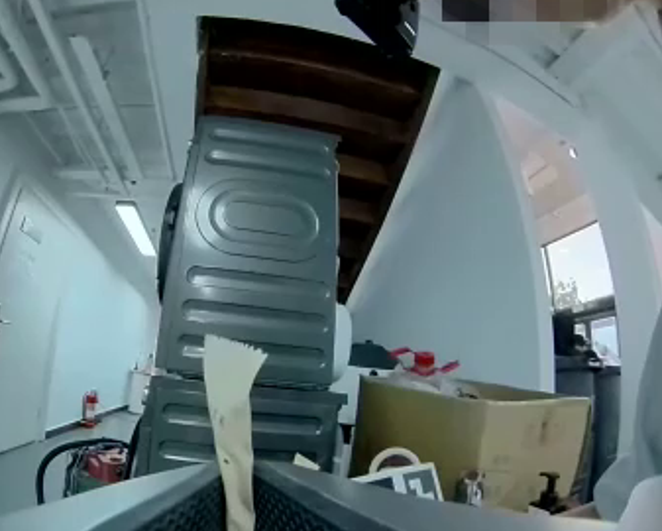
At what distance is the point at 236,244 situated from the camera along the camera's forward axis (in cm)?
79.0

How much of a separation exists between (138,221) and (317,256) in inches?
96.45

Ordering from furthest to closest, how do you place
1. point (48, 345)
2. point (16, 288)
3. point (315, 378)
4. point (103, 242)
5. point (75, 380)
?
1. point (103, 242)
2. point (75, 380)
3. point (48, 345)
4. point (16, 288)
5. point (315, 378)

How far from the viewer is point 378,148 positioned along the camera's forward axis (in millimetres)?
1912

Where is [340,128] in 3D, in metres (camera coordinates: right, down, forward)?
(0.083, -0.790, 1.743)

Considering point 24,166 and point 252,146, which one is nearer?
point 252,146

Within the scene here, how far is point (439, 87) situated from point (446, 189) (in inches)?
25.71

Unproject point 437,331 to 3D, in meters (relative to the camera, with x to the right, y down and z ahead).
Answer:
(0.585, 0.339, 1.633)

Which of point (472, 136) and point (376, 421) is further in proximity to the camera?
point (472, 136)

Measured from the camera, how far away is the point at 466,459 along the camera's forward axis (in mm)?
591

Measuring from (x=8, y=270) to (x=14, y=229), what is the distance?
1.011 ft

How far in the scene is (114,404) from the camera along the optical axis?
3.172 m

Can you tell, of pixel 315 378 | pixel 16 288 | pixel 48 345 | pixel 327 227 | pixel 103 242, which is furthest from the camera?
pixel 103 242

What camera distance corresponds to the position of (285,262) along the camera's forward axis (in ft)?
2.712

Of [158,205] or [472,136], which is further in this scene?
[158,205]

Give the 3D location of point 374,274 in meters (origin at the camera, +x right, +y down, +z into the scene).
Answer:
(0.341, 0.067, 2.433)

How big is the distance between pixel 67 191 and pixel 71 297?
106.5 cm

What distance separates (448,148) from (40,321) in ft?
10.639

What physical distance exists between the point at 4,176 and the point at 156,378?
1.997 metres

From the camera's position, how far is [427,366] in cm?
92.5

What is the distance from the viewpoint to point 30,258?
1521 mm

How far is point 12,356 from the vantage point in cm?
127.1

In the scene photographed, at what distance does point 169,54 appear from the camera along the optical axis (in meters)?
1.244
